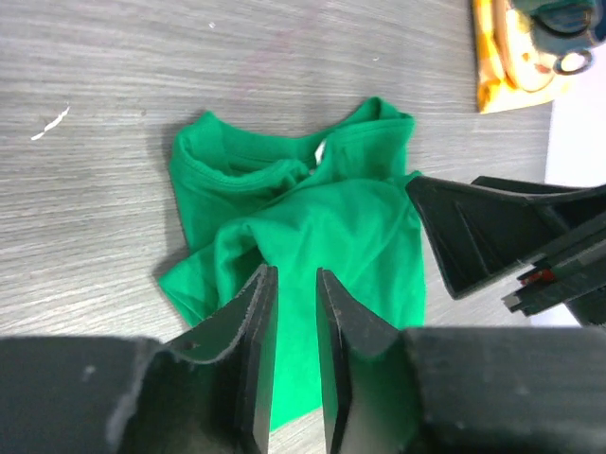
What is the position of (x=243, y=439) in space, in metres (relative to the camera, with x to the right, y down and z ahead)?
(-0.011, 0.039, 0.068)

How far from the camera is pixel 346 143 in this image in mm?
288

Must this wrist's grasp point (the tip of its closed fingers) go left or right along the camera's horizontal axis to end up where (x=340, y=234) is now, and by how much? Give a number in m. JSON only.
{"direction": "right", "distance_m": 0.029}

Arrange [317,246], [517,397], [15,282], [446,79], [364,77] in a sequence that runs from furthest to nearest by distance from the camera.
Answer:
[446,79], [364,77], [317,246], [15,282], [517,397]

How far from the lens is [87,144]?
0.651 ft

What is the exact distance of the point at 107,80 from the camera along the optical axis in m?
0.200

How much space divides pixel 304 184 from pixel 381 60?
0.155m

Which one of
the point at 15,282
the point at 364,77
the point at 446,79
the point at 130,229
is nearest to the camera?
the point at 15,282

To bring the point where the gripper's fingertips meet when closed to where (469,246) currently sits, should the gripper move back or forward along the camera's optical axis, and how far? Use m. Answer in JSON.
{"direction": "forward", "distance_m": 0.056}

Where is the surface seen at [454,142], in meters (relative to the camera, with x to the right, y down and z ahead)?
(0.169, -0.098, 0.418)

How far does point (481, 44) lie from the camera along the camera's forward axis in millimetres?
406

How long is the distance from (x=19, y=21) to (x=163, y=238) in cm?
12.8

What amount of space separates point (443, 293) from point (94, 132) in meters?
0.400

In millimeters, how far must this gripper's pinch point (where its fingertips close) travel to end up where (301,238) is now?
75

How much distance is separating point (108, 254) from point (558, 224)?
23.5cm

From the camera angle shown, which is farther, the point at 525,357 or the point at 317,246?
the point at 317,246

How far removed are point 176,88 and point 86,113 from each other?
5.3 cm

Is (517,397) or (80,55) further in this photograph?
(80,55)

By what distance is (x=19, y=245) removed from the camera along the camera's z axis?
0.186 metres

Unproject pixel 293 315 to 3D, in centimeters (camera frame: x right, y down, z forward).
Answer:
(-0.7, 5.7, 24.5)

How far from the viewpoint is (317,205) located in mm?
245

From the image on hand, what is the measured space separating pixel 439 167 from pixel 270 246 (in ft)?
0.889

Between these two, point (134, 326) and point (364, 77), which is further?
point (364, 77)

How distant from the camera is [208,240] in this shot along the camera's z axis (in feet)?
0.771

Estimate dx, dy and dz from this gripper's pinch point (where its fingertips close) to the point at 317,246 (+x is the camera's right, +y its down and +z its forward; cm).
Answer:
(1.2, -0.7, 9.7)

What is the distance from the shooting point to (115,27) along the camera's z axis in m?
0.199

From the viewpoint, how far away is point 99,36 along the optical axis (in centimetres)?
19.5
